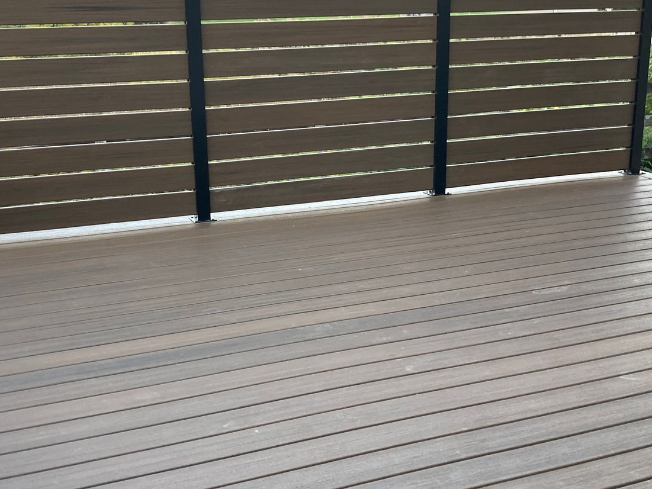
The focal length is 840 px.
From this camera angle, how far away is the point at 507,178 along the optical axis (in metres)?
5.14

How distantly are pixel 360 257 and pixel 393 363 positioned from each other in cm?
116

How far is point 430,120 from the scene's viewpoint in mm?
4857

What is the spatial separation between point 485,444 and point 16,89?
290 centimetres

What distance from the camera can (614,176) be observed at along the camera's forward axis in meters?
5.41

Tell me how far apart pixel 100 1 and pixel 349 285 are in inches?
74.6

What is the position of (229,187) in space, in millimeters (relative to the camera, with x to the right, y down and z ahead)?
(-517, -302, 4473)

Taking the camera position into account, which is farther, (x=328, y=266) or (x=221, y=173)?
(x=221, y=173)

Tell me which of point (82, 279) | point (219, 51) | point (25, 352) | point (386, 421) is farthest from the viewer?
point (219, 51)

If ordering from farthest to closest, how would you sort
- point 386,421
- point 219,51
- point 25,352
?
1. point 219,51
2. point 25,352
3. point 386,421

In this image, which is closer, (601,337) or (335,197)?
(601,337)

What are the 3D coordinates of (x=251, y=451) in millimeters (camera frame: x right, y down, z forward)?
(-194, 542, 2181)

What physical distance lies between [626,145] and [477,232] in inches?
71.9

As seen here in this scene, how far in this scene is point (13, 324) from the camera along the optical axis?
10.0ft

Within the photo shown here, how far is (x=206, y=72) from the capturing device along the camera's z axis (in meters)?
4.32

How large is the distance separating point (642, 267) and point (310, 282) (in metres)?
1.41

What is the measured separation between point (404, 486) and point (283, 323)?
1117mm

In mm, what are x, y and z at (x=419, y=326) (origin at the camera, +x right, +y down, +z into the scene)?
(332, 292, 2993)

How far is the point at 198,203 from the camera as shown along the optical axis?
14.5ft

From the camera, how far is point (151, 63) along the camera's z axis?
4190mm

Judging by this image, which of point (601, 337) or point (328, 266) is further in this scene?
point (328, 266)

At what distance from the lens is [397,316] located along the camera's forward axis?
3.08 meters

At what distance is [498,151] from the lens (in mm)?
5086
